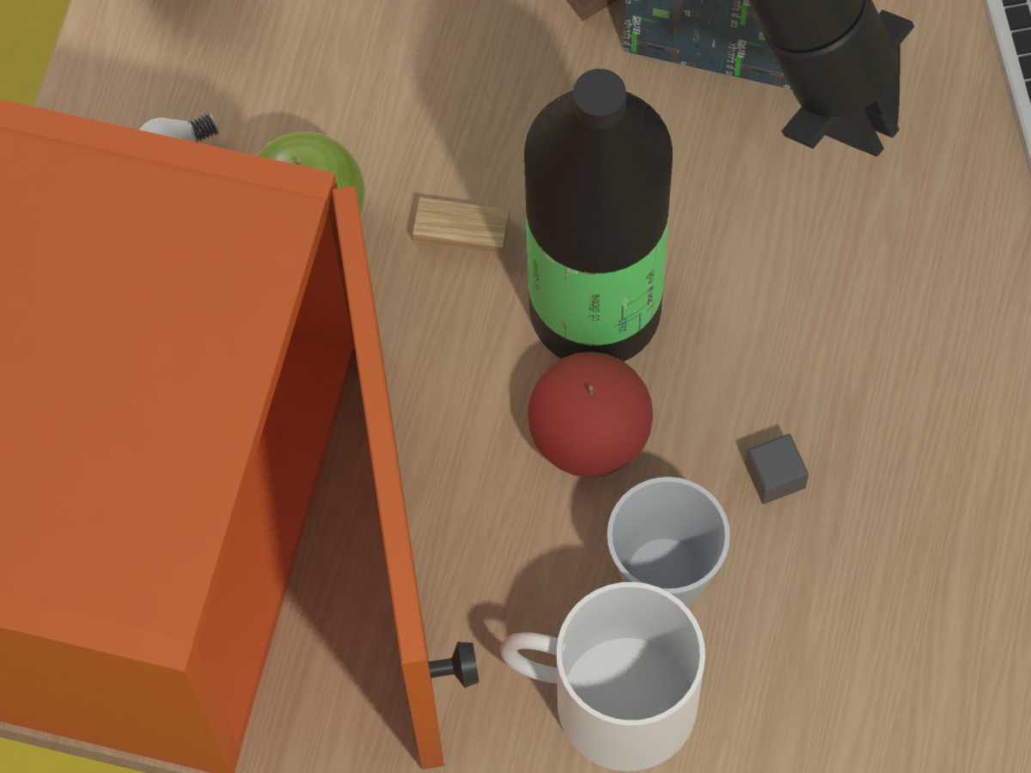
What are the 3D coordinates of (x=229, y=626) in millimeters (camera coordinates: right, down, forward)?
(-181, 152, 1842)

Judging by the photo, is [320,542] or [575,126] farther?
[320,542]

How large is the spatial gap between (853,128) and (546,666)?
401mm

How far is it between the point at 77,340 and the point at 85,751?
30.8cm

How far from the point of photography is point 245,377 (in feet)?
5.443

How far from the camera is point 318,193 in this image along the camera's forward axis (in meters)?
1.700

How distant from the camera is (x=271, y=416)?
74.53 inches

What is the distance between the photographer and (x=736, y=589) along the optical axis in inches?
73.35

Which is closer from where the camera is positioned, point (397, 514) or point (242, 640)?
point (397, 514)

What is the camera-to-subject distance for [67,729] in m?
1.813

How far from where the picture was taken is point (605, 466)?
1.848 m

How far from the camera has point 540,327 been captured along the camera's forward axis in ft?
6.252

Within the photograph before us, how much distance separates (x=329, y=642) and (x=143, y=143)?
1.156 feet

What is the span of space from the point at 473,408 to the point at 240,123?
264 mm

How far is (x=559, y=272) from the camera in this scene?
1.792 metres

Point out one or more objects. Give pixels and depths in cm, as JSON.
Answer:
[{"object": "bottle", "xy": [597, 218], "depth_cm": 170.3}, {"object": "mug", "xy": [622, 674], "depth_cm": 184.0}]

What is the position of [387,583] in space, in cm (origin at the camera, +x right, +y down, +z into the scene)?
(-8.2, 12.7, 186.9)

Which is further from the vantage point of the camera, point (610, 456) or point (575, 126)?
point (610, 456)
